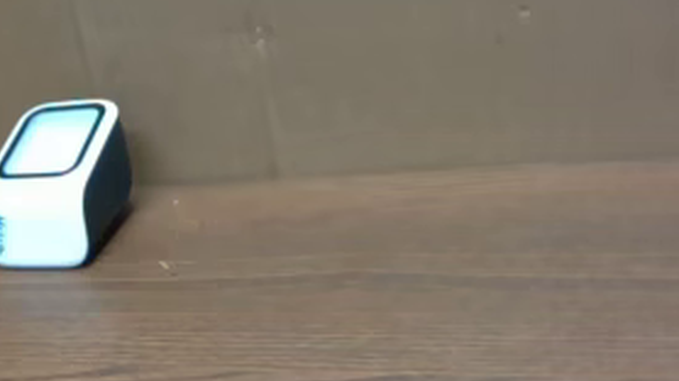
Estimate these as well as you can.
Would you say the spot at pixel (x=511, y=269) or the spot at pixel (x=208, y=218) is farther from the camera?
The spot at pixel (x=208, y=218)
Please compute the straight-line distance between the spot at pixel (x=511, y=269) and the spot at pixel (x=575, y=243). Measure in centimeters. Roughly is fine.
Around 5 centimeters
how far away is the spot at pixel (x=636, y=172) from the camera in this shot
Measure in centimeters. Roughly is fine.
Around 60 centimeters
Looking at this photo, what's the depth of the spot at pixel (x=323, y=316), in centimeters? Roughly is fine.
Around 47 centimeters
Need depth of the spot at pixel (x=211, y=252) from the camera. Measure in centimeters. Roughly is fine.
Around 55 centimeters
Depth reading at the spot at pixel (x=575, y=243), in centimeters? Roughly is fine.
Around 51 centimeters
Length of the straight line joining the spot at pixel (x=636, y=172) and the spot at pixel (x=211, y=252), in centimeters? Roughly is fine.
Around 31 centimeters
